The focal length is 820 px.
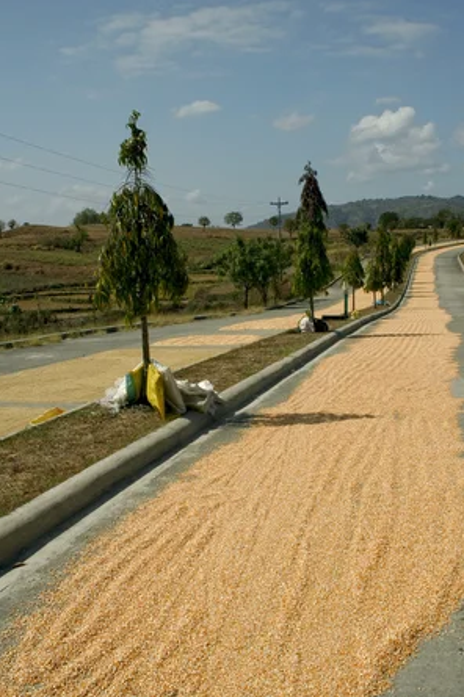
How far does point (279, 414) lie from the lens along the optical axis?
11.4m

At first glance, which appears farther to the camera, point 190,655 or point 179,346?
point 179,346

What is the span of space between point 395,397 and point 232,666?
8790 mm

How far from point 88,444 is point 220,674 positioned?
552 centimetres

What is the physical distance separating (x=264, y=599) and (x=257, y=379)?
9.36m

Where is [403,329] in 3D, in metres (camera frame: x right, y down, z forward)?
(5.71, -0.62, 27.36)

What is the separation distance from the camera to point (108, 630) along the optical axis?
4508mm

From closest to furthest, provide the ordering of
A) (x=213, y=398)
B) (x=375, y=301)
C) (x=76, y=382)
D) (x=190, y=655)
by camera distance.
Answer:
(x=190, y=655), (x=213, y=398), (x=76, y=382), (x=375, y=301)

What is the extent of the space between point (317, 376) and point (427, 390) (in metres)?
3.01

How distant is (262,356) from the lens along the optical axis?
724 inches

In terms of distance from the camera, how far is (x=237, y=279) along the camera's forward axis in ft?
169

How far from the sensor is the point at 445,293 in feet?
187

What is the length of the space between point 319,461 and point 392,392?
4.98 m

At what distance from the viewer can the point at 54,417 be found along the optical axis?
11.4m

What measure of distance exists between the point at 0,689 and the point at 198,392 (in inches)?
291

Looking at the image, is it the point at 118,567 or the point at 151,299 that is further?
the point at 151,299

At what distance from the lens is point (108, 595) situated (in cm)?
498

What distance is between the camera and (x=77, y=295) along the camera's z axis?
6415cm

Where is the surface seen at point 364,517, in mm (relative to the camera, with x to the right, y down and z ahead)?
(1015, 1297, 6237)

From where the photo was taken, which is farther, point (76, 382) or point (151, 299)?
point (76, 382)

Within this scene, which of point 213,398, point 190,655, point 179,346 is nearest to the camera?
point 190,655

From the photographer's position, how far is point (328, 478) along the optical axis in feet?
24.7

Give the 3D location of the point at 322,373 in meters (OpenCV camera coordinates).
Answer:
(1.76, 0.49, 16.00)
